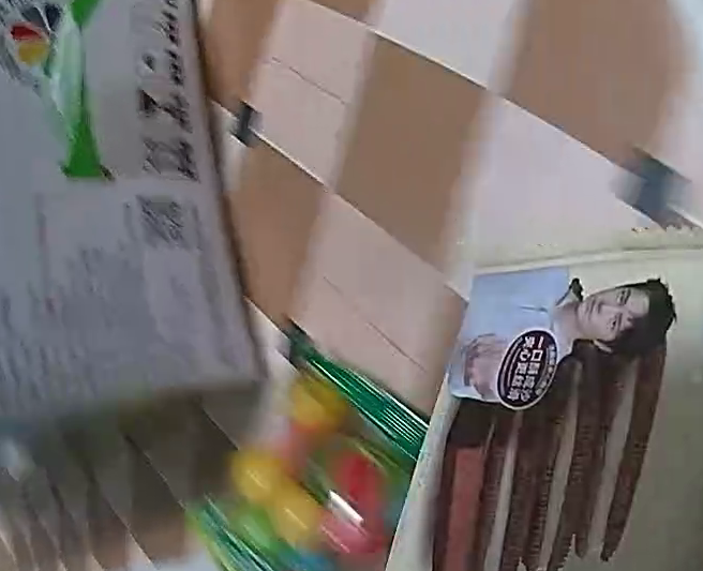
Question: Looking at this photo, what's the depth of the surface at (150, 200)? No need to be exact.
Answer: approximately 0.21 metres

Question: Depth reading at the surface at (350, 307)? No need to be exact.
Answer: approximately 0.19 metres

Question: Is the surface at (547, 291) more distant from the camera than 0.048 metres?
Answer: yes

